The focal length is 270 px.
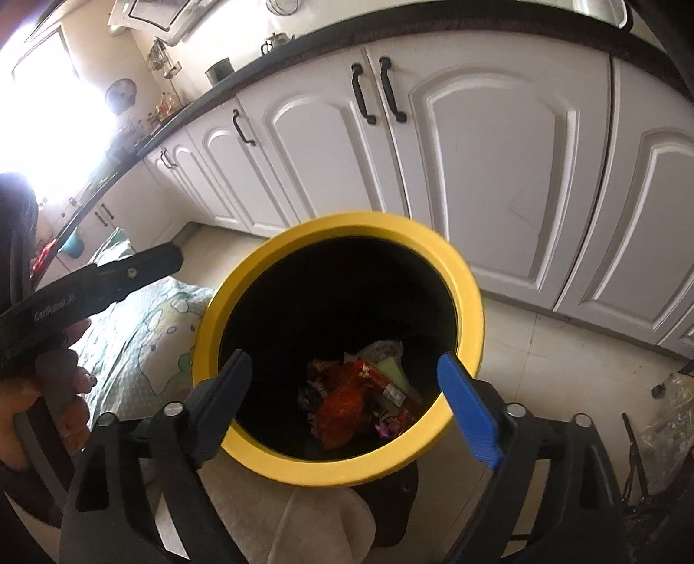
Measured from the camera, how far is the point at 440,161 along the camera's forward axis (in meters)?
0.430

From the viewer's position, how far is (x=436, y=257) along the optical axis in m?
0.230

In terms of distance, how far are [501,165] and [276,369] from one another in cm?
47.8

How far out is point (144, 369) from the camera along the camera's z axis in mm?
190

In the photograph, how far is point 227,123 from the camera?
63.0 centimetres

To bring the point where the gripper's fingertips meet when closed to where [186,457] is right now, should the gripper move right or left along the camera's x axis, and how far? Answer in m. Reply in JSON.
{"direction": "left", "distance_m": 0.043}

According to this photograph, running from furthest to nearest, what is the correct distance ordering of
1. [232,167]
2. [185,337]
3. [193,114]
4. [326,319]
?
[232,167], [193,114], [326,319], [185,337]

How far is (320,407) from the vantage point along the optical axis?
0.284 m

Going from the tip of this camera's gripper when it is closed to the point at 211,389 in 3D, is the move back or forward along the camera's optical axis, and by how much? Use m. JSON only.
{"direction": "back", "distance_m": 0.049}

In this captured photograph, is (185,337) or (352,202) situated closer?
(185,337)

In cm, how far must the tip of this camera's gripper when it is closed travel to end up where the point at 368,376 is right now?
19.4

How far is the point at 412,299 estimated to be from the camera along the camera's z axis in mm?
312

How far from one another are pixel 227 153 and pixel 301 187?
0.321m

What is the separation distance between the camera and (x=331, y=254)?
32.0 centimetres

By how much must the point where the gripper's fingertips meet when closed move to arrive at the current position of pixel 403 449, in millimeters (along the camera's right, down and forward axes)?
(35, 65, 9)

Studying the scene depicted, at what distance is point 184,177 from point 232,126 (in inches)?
26.00

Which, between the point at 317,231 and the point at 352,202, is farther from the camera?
the point at 352,202

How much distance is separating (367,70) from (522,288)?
571 mm

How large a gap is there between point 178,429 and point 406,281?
269mm

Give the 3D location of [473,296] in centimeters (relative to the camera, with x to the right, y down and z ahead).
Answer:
(9.9, 0.9, 18.7)

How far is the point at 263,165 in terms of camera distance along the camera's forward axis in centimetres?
71.7

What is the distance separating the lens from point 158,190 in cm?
133.8

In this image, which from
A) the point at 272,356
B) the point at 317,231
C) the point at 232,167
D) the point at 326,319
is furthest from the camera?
the point at 232,167

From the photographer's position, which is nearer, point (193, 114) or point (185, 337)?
point (185, 337)

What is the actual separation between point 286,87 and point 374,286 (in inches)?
18.45

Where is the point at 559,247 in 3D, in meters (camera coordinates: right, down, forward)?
(0.423, -0.073, 0.395)

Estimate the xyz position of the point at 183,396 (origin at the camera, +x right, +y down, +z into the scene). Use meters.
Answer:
(-0.161, 0.112, 0.213)
